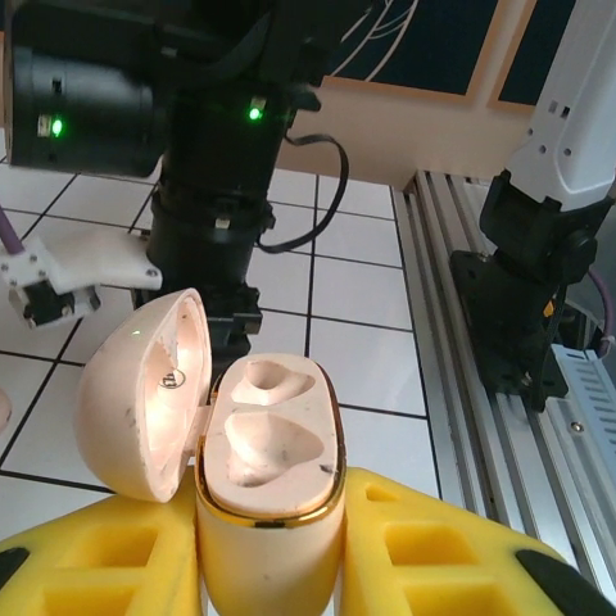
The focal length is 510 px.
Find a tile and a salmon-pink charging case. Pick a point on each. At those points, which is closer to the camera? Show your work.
Tile: at (370, 362), depth: about 44.0 cm
Salmon-pink charging case: at (267, 448), depth: about 8.2 cm
Depths: 8.2 < 44.0
Answer: salmon-pink charging case
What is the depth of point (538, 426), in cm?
40.6
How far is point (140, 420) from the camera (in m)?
0.067
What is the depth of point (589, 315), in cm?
51.8
